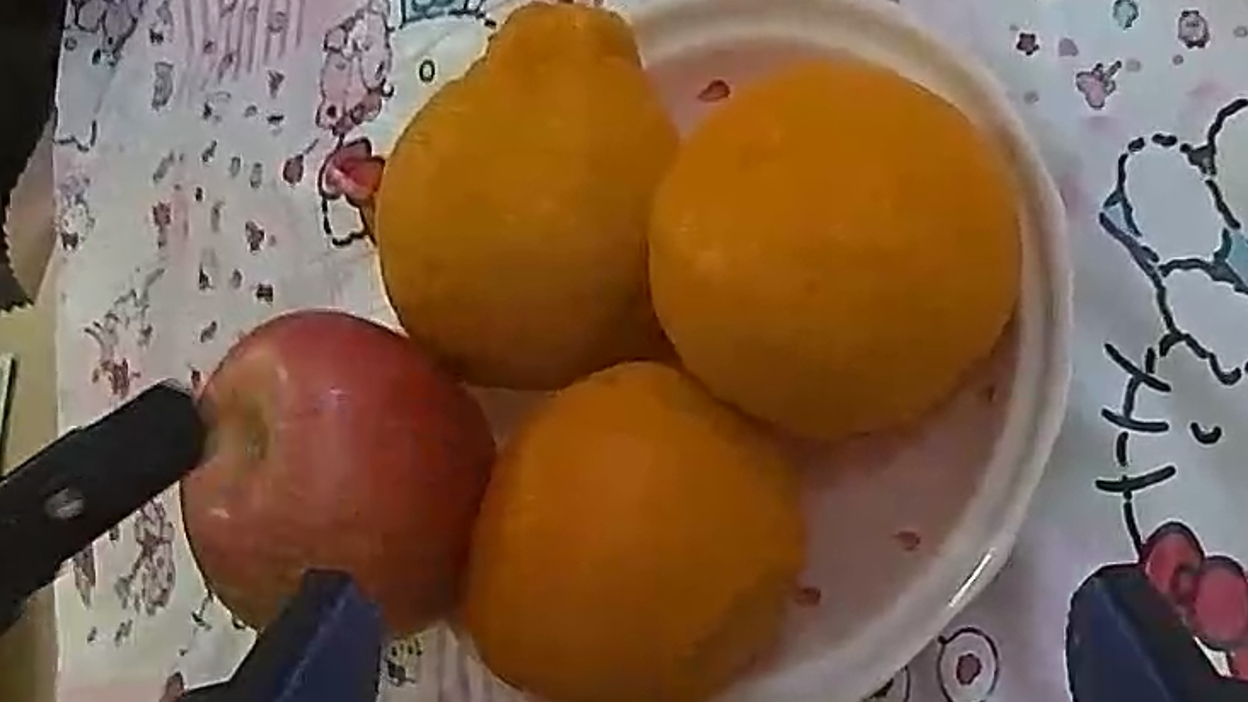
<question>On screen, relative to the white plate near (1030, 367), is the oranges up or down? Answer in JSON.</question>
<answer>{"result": "up"}</answer>
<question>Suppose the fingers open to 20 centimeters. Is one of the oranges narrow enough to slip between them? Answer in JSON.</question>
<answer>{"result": true}</answer>
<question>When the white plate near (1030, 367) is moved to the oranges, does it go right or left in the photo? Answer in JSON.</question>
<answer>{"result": "left"}</answer>
